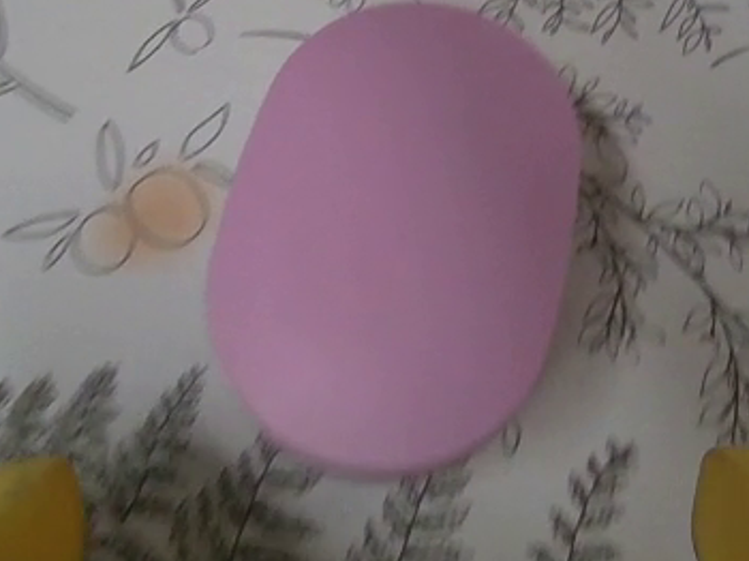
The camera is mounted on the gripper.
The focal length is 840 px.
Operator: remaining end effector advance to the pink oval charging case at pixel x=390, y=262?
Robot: 0.5 in
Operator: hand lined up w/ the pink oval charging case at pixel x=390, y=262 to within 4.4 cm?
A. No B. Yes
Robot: B. Yes
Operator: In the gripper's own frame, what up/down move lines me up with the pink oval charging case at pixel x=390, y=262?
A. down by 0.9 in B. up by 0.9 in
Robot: B. up by 0.9 in
